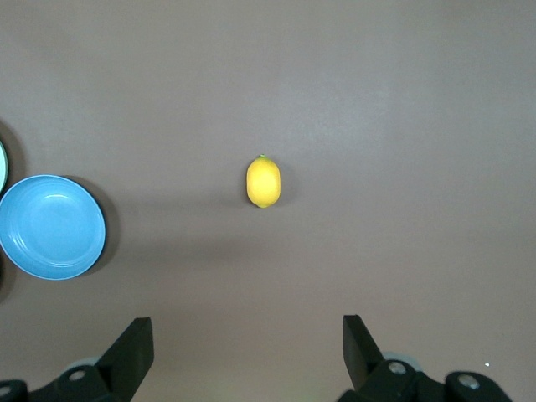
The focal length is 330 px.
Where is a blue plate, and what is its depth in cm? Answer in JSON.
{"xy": [53, 229], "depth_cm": 61.0}
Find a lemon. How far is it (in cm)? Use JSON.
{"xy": [263, 177], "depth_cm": 54.6}
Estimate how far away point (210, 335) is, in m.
0.65
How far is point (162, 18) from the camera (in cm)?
56.1
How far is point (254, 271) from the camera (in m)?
0.63
